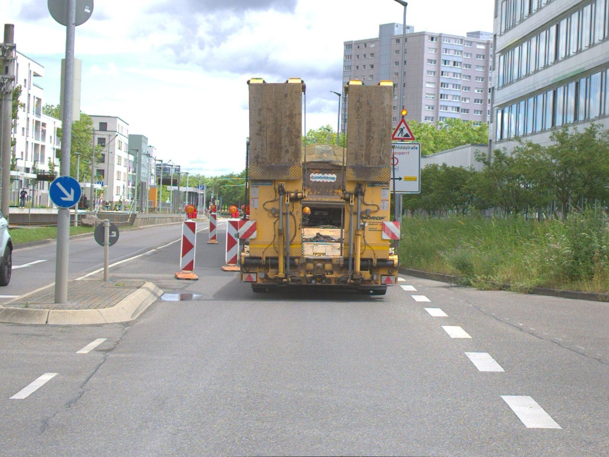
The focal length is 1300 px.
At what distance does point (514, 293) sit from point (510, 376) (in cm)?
1186

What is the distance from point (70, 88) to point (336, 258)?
18.1 feet

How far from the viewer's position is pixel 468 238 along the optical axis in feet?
102

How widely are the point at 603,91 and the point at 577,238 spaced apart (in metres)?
34.3

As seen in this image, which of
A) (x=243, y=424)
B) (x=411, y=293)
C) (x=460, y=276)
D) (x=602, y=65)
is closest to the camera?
(x=243, y=424)

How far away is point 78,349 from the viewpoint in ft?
44.6

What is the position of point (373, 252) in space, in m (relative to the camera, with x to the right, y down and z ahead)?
(1.07, 0.37, 20.32)

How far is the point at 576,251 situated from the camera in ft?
78.1

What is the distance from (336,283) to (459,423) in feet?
36.3

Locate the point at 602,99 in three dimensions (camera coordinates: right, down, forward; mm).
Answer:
(13254, -5685, 57838)

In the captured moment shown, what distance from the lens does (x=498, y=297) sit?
74.2 feet

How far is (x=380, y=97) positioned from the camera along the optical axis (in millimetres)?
20125

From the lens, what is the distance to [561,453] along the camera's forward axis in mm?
8267

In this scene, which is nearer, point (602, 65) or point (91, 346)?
point (91, 346)

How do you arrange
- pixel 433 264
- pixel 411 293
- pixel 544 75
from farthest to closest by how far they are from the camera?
1. pixel 544 75
2. pixel 433 264
3. pixel 411 293

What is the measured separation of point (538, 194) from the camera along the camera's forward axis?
139 feet

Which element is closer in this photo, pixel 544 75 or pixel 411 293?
pixel 411 293

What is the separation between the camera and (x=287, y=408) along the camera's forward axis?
9839 mm

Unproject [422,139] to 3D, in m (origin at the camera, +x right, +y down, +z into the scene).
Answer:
(3.77, -2.82, 41.62)

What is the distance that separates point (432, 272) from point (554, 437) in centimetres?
2011

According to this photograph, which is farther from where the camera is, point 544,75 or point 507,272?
point 544,75

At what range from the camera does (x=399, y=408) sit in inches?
392

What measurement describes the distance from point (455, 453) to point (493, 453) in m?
0.25
